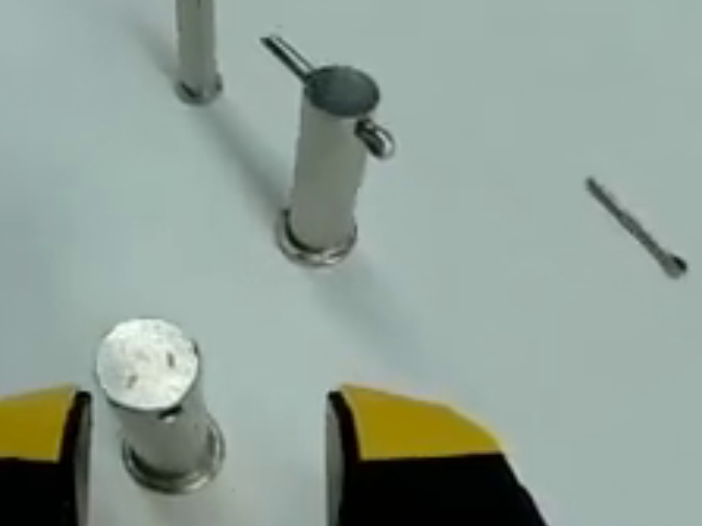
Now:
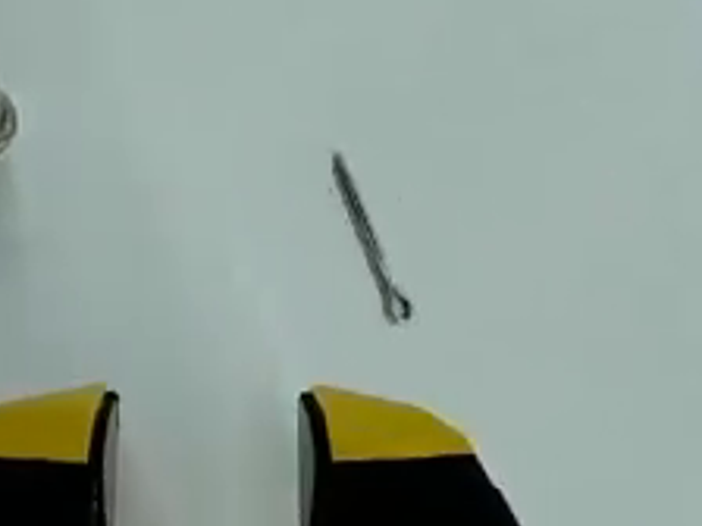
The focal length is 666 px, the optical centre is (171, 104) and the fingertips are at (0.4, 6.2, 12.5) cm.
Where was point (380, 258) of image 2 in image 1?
[648, 238]
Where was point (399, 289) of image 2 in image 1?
[672, 254]
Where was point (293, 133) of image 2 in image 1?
[549, 170]
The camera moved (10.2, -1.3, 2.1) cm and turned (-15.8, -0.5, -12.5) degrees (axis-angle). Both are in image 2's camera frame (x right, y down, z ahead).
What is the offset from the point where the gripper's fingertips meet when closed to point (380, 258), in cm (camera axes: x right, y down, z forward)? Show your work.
Match in image 1: (648, 238)
Lens distortion: too large to triangulate
Estimated depth ~ 17.7 cm
Right of the camera ~ 5.9 cm
Down from the camera ~ 4.3 cm
From the fingertips = (right, down, depth) - fingertips = (5.9, 4.3, 17.7) - (0.4, 6.2, 12.5) = (5.5, -1.9, 5.2) cm
Would closing now pinch that exact spot? no
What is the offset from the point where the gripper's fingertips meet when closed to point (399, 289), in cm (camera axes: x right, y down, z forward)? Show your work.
Match in image 1: (672, 254)
Lens distortion: too large to triangulate
Estimated depth ~ 17.4 cm
Right of the camera ~ 6.4 cm
Down from the camera ~ 5.2 cm
From the fingertips = (right, down, depth) - fingertips = (6.4, 5.2, 17.4) - (0.4, 6.2, 12.5) = (6.0, -1.0, 4.9) cm
Would closing now pinch that exact spot? no
